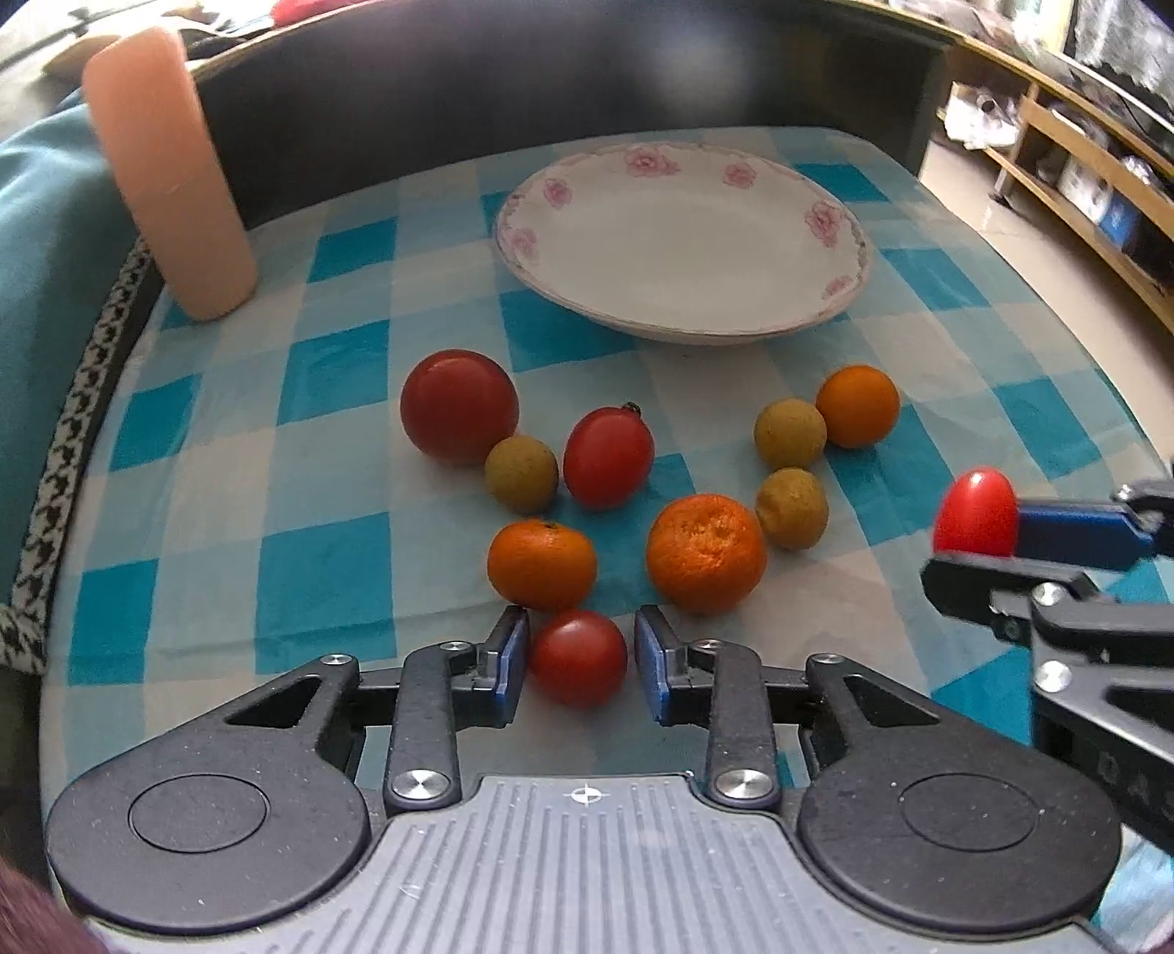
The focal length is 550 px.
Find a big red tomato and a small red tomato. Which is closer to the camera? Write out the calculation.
Big red tomato: pixel (459, 406), depth ≈ 18.1 cm
Small red tomato: pixel (580, 666), depth ≈ 14.4 cm
Comparison: 14.4 < 18.1
Closer to the camera: small red tomato
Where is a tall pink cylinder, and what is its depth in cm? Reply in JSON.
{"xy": [171, 169], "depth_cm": 18.2}
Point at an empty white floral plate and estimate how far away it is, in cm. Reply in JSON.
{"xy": [830, 221], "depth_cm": 24.6}
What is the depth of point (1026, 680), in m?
0.146
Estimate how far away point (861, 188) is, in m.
0.314
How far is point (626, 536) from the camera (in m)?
0.187
